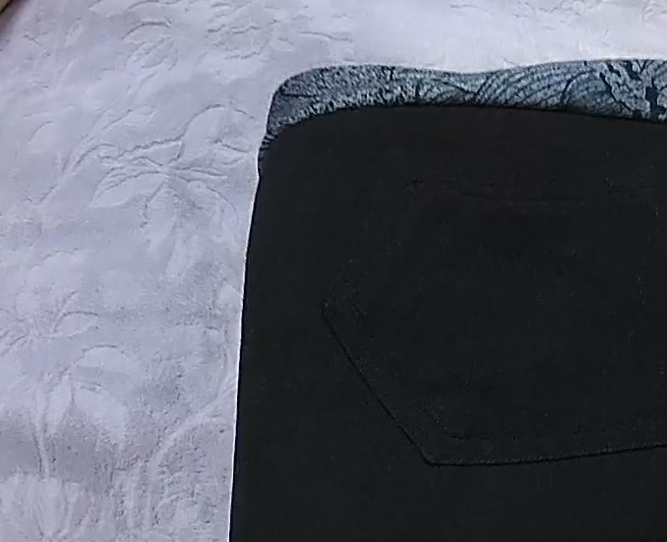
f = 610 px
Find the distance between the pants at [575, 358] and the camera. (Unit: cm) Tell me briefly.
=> Around 16 centimetres.
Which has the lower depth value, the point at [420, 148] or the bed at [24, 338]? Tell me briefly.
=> Looks like the point at [420, 148].
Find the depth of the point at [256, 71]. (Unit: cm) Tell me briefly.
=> It's 30 centimetres away.
